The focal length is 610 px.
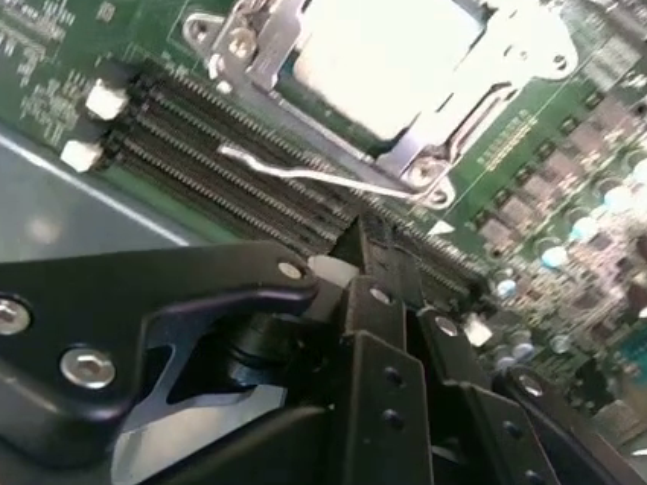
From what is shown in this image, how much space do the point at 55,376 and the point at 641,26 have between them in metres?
0.183

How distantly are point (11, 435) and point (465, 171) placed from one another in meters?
0.167

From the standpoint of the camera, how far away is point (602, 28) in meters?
0.179

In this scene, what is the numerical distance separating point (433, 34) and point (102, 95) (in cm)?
9.7

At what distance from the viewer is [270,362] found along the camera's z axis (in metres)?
0.108

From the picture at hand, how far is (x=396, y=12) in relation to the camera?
6.81 inches

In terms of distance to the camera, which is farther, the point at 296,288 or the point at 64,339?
the point at 296,288

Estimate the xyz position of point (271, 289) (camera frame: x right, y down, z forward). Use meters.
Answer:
(-0.009, 0.008, 0.103)

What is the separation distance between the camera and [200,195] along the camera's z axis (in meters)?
0.211

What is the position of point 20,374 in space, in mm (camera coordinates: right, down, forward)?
(-33, 14, 65)

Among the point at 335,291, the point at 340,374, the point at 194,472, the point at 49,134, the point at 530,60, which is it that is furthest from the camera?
the point at 49,134

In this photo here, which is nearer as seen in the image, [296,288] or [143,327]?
[143,327]

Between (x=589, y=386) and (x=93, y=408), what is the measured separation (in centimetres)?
22.1

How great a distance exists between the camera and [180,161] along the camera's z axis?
205 millimetres

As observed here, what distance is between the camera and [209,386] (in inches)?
4.10

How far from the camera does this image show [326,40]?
0.583 feet

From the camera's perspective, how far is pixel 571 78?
0.613ft

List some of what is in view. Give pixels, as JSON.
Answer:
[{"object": "thin wire locking lever", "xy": [308, 174]}]
